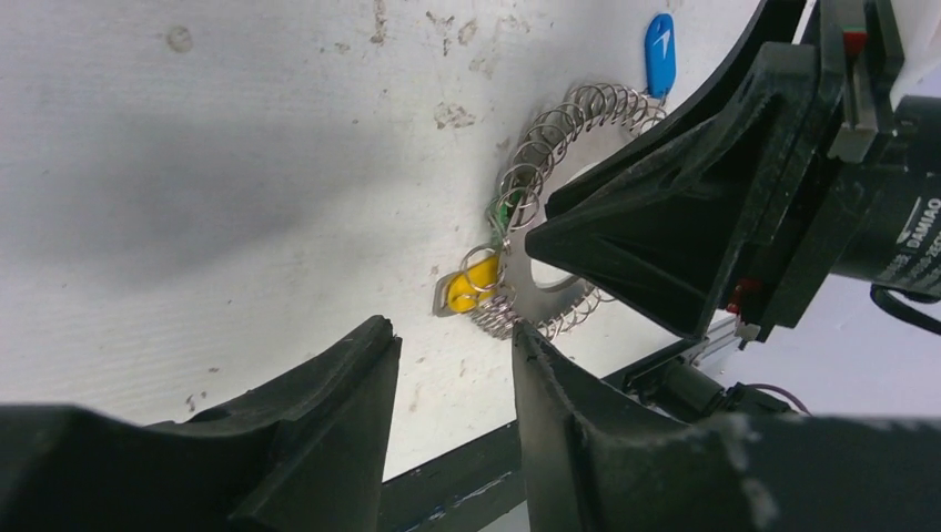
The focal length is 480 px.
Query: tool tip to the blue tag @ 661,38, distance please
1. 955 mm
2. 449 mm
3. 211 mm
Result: 3
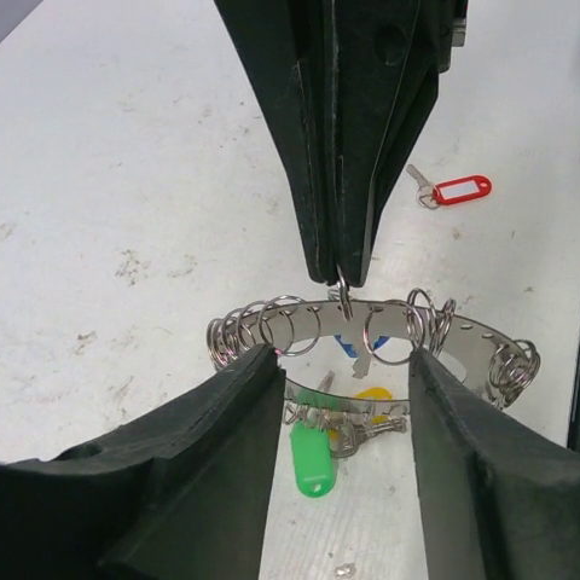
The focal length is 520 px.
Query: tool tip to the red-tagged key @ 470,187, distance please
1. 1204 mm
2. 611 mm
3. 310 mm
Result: 3
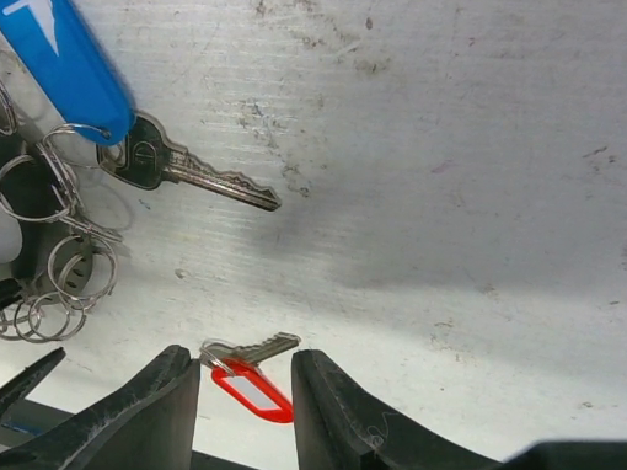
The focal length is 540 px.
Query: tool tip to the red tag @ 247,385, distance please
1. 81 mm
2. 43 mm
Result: 1
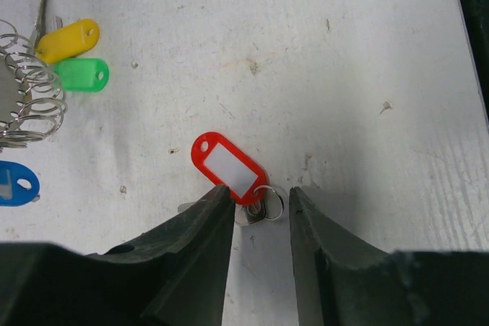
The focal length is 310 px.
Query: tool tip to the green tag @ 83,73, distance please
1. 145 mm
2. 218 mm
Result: 1
